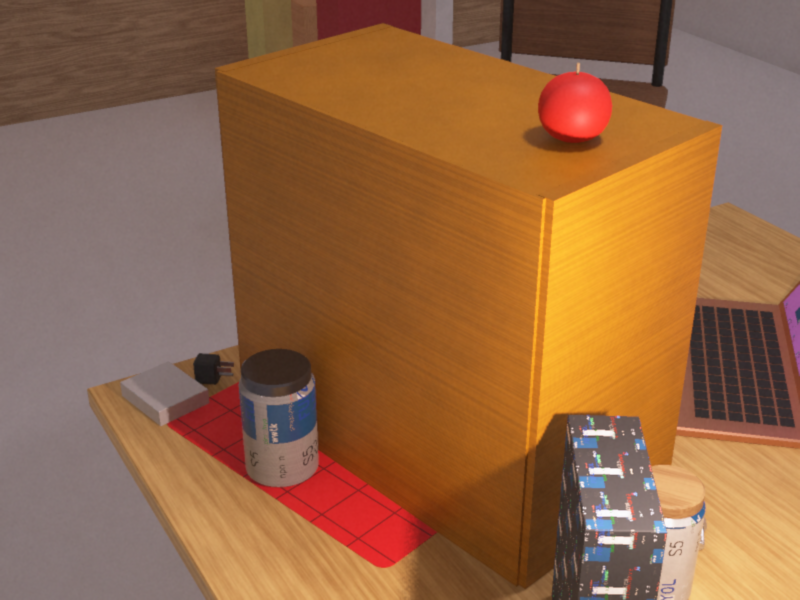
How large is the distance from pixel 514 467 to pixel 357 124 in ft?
1.12

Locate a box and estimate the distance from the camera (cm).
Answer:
(608, 514), 84.7 cm

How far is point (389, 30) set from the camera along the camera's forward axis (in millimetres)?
1267

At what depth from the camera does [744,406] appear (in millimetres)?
1309

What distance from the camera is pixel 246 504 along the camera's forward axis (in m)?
1.18

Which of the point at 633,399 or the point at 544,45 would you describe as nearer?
the point at 633,399

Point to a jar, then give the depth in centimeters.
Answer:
(279, 417), 114.7 centimeters

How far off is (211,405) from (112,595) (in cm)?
72.4

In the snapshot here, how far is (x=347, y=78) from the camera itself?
112.2cm

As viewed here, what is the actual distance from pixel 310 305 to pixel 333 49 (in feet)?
0.92

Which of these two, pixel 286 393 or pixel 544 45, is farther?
pixel 544 45

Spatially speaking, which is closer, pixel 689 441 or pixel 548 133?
pixel 548 133

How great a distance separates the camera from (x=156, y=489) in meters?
1.20

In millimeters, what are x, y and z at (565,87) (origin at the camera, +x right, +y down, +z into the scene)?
(139, -178, 939)

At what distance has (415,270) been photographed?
3.335ft

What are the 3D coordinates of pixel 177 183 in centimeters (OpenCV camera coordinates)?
(-67.2, -35.2, 338.3)

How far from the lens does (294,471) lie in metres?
1.19

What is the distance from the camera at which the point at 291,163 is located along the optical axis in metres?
1.10

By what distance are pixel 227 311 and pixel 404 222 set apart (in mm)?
1769
